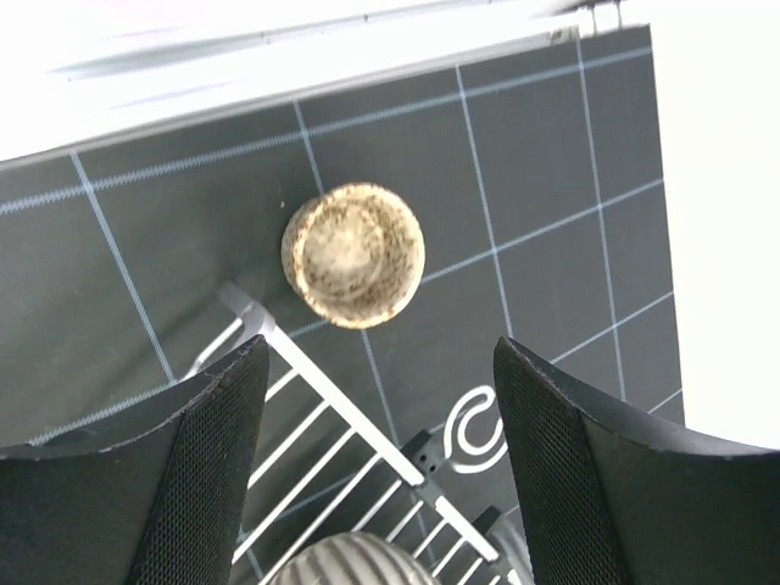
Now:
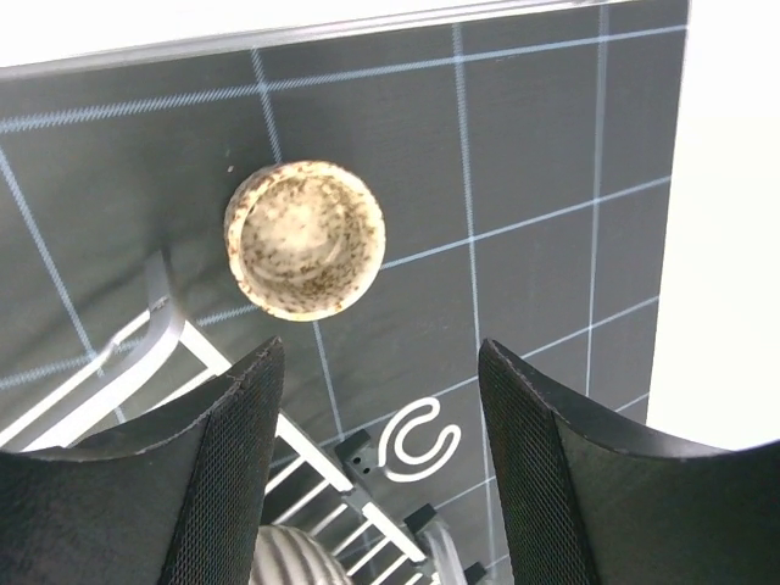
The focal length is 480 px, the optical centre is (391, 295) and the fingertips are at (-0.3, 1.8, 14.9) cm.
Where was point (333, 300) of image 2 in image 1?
[385, 307]
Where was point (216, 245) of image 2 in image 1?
[275, 272]
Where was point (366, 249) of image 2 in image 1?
[408, 259]
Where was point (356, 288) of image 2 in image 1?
[404, 294]
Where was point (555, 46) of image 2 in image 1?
[542, 77]
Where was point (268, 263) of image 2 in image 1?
[322, 285]
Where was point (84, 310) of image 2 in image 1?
[166, 340]
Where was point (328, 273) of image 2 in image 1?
[374, 288]
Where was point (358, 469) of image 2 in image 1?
[426, 467]
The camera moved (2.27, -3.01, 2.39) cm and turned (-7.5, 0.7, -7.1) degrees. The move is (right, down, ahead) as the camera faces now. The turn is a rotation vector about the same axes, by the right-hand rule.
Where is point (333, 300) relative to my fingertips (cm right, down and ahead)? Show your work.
Same point in image 1: (385, 307)
Lens distortion: small
With the camera's turn undone = (385, 307) rotated by (7.5, -0.7, 7.1) degrees = (382, 243)
Disparity in y = 243 - 300 = -57 px
Pixels from centre = 243 - 295 = -52 px
Depth = (focal length × move down - pixels from centre × move ahead) / disparity = (480 × (-3.01) - (-52) × 2.39) / (-57) = (-1444.8 - (-124.28)) / (-57) = -1320.52 / (-57) = 23.2 cm
Right of the camera = (x - centre x) × depth / focal length = (333 - 391) × 23.2 / 480 = -2.8 cm
Down from the camera = (y - centre y) × depth / focal length = (300 - 295) × 23.2 / 480 = 0.2 cm
Offset = (right, down, depth) - fingertips = (-2.8, 0.2, 23.2) - (-0.3, 1.8, 14.9) = (-2.5, -1.6, 8.3) cm
Between the fingers? no
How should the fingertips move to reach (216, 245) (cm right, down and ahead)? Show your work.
Same point in image 1: (275, 272)
Lens distortion: small
With the camera's turn undone = (275, 272) rotated by (7.5, -0.7, 7.1) degrees = (275, 193)
Disparity in x = 275 - 216 = 59 px
Pixels from centre = 275 - 391 = -116 px
Depth = (focal length × move right - pixels from centre × move ahead) / disparity = (480 × 2.27 - (-116) × 2.39) / 59 = (1089.6 - (-277.24)) / 59 = 1366.84 / 59 = 23.2 cm
Right of the camera = (x - centre x) × depth / focal length = (216 - 391) × 23.2 / 480 = -8.5 cm
Down from the camera = (y - centre y) × depth / focal length = (245 - 295) × 23.2 / 480 = -2.4 cm
Offset = (right, down, depth) - fingertips = (-8.5, -2.4, 23.2) - (-0.3, 1.8, 14.9) = (-8.2, -4.2, 8.3) cm
Between the fingers? no
